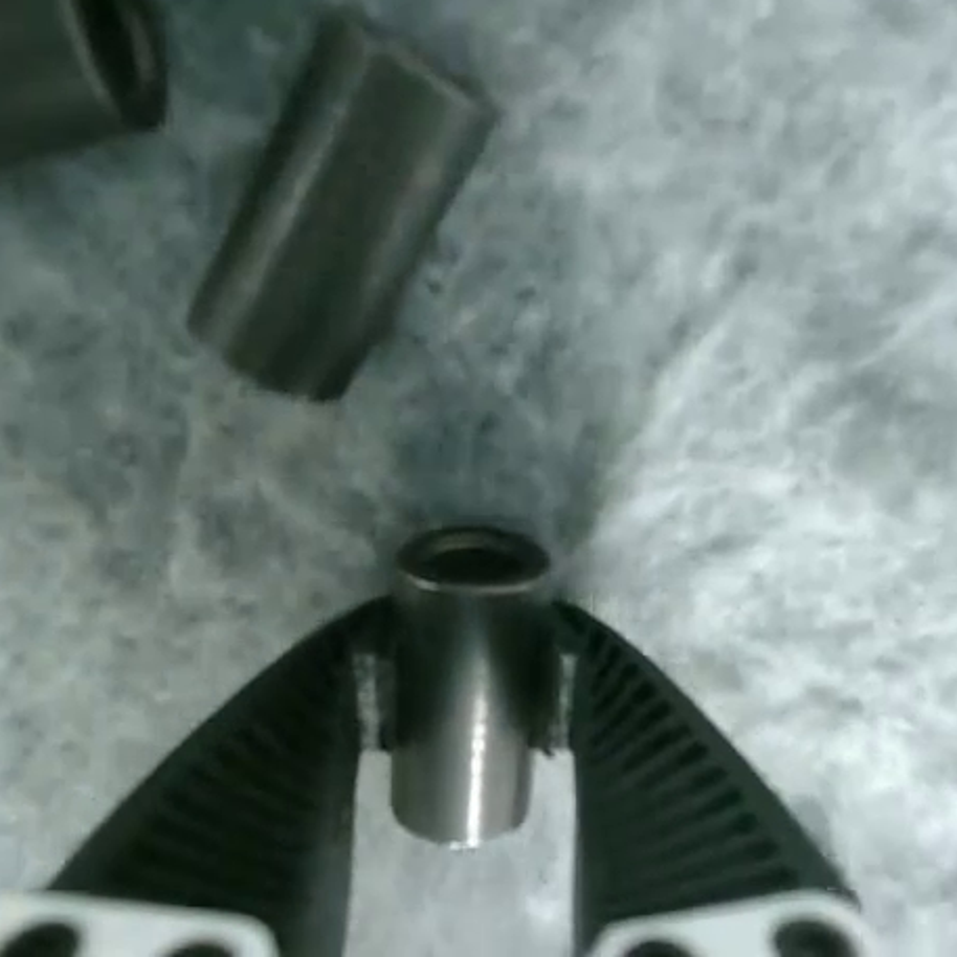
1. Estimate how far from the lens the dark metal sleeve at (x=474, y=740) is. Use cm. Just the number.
10.9
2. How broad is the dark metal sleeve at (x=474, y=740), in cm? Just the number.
1.9
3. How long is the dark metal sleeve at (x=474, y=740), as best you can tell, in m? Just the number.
0.038
